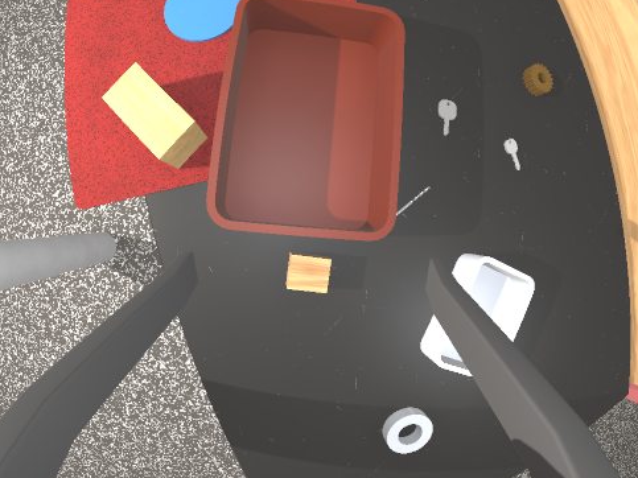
> How much more must the gripper move forward for its fingers to be level with the coaster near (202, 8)? (Unit: inches) Digits only.
12.3
> How far ahead of the fingertips is the bin near (309, 119), measured along the gripper's pointing direction? (Unit: inches) Digits only.
11.0
> From the tips of the fingers, how far is it to the key near (447, 112)? (Unit: inches) Digits only.
13.7
> What's the along-axis gap between the gripper tips and the tray near (492, 296)? (Unit: inches) Digits only.
9.2
> Quick check: fingertips to the key near (511, 151), along the approach axis, how far? (Unit: inches) Digits only.
12.4
> how far is the block near (308, 272) off the gripper centerline, left or right? (Unit: inches) Digits only. Positive means right.
-0.7
> In the wrist-mounted camera's picture, how far above or below the tool's aim does the tray near (492, 296) appear? (Unit: inches) Digits only. Positive means down.
+7.7
